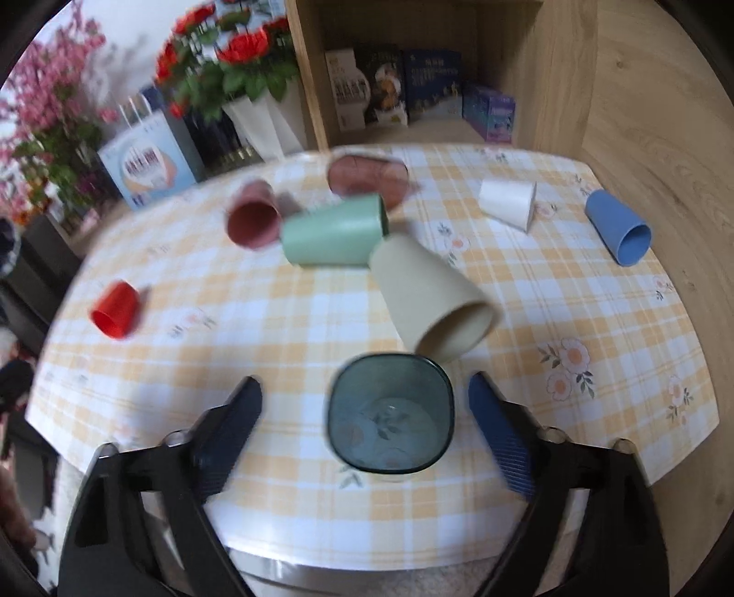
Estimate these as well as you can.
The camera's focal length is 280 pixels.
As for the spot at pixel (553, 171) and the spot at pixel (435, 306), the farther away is the spot at pixel (553, 171).
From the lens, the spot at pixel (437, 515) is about 16 cm away.
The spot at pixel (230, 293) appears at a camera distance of 31 cm.
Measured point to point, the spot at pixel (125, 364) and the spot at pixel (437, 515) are 39 cm apart.
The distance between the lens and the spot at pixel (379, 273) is 25 cm.
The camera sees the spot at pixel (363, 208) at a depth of 26 cm.
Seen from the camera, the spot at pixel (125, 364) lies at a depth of 27 cm.
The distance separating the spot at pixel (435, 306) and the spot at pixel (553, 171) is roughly 45 cm.
